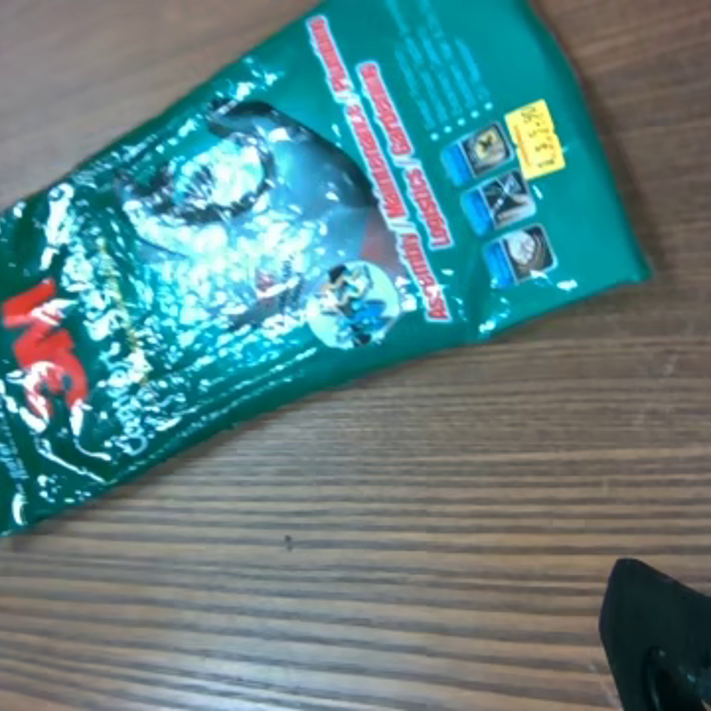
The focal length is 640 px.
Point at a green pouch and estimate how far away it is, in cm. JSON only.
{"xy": [354, 210], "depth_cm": 21.3}
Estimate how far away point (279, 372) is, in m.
0.227
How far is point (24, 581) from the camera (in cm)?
28.6
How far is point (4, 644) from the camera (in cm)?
28.9
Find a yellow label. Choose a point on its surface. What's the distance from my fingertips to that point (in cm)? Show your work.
Where the fingertips would meet: at (292, 590), depth ~ 9.5 cm
Yellow label: at (530, 121), depth ~ 18.9 cm
Ahead = object depth - fingertip depth = 18.9 - 9.5 = 9.4 cm
Right of the fingertips ~ 7.0 cm
Down from the fingertips ~ -10.4 cm
Distance = sqrt(ahead**2 + right**2 + down**2) = sqrt(9.4**2 + 7.0**2 + (-10.4)**2) = 15.7 cm
